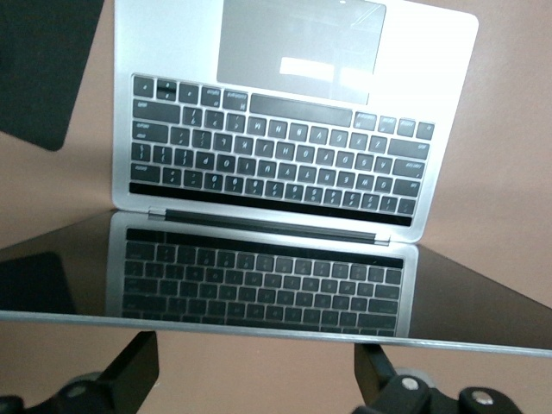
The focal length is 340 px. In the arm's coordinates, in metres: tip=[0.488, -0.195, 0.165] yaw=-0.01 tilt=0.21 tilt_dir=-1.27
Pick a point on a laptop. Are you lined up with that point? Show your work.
Laptop: pixel (282, 127)
Spot straight below the gripper: (256, 257)
Error right in the picture ≈ 0.027 m
Error up in the picture ≈ 0.092 m
Picture right, in the arm's axes = (cos(yaw), sin(yaw)) = (cos(-0.01), sin(-0.01)) = (1.000, -0.010)
Picture up, in the arm's axes = (-sin(yaw), cos(yaw)) = (0.010, 1.000)
Move = error right · picture right + error up · picture up = 0.027 · (1.000, -0.010) + 0.092 · (0.010, 1.000) = (0.028, 0.092) m
Goal = tip + move = (0.488, -0.195) + (0.028, 0.092) = (0.516, -0.103) m
Distance to move = √(0.028² + 0.092²) = 0.096 m
Lined up (within 0.02 m)? 0.096 ≥ 0.02, so no
